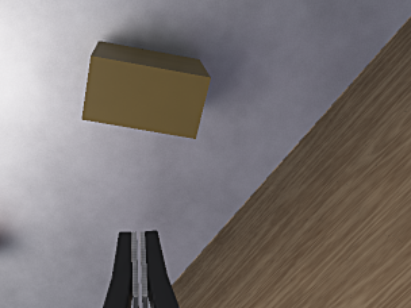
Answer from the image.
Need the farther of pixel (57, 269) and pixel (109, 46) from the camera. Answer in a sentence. Seen from the camera, of pixel (57, 269) and pixel (109, 46) the further one is pixel (57, 269).
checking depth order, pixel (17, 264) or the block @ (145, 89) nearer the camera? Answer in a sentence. The nearer to the camera, of pixel (17, 264) and the block @ (145, 89), is the block @ (145, 89).
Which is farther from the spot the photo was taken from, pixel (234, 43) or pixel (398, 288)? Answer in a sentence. Of the two, pixel (234, 43) and pixel (398, 288), the farther is pixel (398, 288).
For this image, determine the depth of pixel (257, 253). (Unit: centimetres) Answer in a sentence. The range from the camera to pixel (257, 253) is 95.1 centimetres.
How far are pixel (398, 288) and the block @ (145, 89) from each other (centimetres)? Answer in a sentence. The real-world distance between pixel (398, 288) and the block @ (145, 89) is approximately 52.8 centimetres.
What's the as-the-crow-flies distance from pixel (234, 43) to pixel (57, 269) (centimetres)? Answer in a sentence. The vector from pixel (234, 43) to pixel (57, 269) has a length of 25.0 centimetres.
